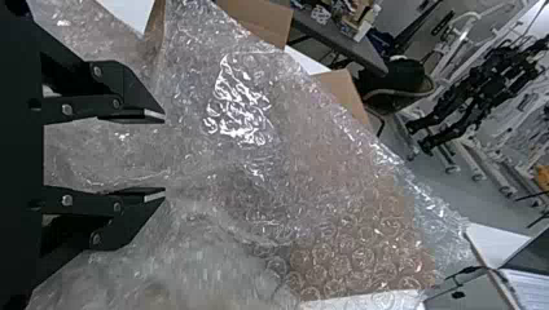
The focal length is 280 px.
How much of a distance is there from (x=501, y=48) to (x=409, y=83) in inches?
48.84

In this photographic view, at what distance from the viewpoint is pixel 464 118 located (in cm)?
275.6

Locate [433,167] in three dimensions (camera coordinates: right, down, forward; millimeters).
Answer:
(1560, 136, 2819)

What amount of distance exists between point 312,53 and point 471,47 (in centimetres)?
228.7

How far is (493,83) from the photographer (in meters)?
2.486

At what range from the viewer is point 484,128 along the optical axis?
418.7cm

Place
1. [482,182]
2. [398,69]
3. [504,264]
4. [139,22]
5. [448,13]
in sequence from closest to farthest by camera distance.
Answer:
[139,22] < [504,264] < [398,69] < [482,182] < [448,13]

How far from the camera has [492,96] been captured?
2.569 metres

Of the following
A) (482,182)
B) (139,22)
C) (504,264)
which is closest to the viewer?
(139,22)

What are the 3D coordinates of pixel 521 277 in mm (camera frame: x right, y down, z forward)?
(658, 335, 757)

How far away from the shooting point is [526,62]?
93.10 inches

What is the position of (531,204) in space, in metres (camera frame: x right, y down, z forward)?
(3.330, 0.672, 3.669)

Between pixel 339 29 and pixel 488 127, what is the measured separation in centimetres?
386.9

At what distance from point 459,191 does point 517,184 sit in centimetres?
190.0

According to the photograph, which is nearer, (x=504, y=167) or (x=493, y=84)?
(x=493, y=84)

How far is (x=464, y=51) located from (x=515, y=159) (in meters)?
2.090

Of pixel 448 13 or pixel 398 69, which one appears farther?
pixel 448 13

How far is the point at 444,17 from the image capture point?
12.830 feet

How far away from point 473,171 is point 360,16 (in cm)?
274.9

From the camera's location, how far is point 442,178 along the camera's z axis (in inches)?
108.27

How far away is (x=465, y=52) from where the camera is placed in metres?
3.372

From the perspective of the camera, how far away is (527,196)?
3.633m

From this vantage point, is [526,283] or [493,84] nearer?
[526,283]
